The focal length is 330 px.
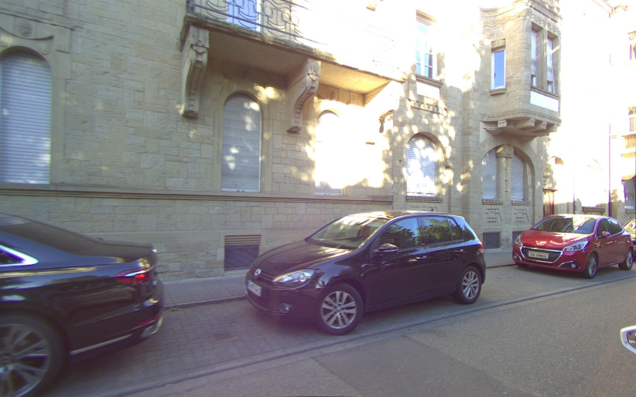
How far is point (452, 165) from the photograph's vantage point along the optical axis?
11023 mm

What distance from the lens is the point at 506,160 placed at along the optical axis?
12.2 m

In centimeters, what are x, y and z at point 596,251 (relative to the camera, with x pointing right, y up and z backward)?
(680, -121, -802)

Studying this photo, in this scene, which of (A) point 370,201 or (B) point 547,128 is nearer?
(A) point 370,201

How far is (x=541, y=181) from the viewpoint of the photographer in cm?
1420

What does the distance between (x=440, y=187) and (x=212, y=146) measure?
24.4 feet

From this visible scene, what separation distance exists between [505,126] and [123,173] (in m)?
11.3

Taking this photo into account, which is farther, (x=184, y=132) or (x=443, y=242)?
(x=184, y=132)

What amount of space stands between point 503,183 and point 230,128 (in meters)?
10.2

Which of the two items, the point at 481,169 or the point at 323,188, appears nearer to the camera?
the point at 323,188

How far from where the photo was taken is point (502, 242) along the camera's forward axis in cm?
1200

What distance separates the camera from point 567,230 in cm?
831

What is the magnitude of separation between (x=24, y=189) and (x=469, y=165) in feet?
37.1

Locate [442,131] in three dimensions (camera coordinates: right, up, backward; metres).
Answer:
(4.01, 2.18, -10.69)

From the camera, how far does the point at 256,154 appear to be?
7.38m

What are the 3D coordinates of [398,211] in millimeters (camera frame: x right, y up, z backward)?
(2365, -321, -9836)

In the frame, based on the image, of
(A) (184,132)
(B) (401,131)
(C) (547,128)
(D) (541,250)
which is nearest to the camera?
(A) (184,132)

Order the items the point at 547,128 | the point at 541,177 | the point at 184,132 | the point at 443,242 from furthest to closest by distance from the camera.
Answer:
the point at 541,177
the point at 547,128
the point at 184,132
the point at 443,242

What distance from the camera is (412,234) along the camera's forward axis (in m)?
4.96

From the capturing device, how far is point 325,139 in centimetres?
830

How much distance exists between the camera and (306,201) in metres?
7.76

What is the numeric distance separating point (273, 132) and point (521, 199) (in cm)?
1079

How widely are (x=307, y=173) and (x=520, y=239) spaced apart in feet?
19.3
